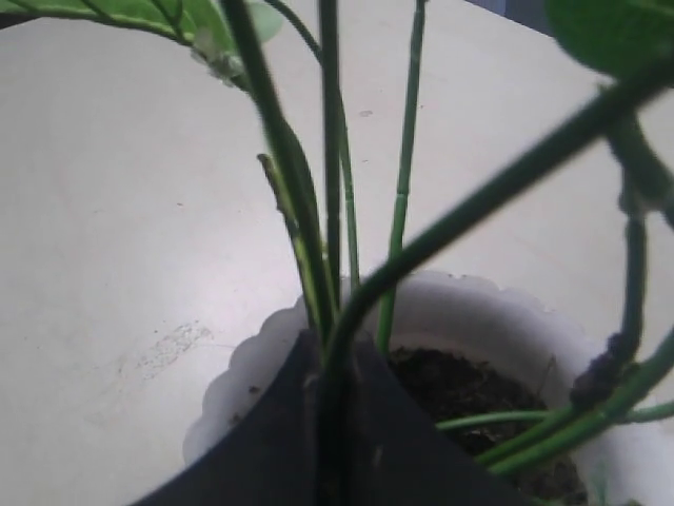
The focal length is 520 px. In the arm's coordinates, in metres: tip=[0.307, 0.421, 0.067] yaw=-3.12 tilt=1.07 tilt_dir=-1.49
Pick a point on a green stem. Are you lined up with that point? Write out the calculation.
Green stem: at (413, 90)
Going straight down, the gripper lands at: (356, 478)
Offset right in the image ≈ 0.044 m
Offset up in the image ≈ 0.245 m
Image right, in the arm's axes = (cos(yaw), sin(yaw)) = (cos(-3.12), sin(-3.12)) = (-1.000, -0.022)
Image up, in the arm's axes = (-sin(yaw), cos(yaw)) = (0.022, -1.000)
Move = offset right · image right + offset up · image up = 0.044 · (-1.000, -0.022) + 0.245 · (0.022, -1.000) = (-0.039, -0.246) m
Target = tip + move = (0.307, 0.421) + (-0.039, -0.246) = (0.268, 0.175) m
Distance to move = √((-0.039)² + (-0.246)²) = 0.249 m
Lined up (within 0.02 m)? 0.249 ≥ 0.02, so no
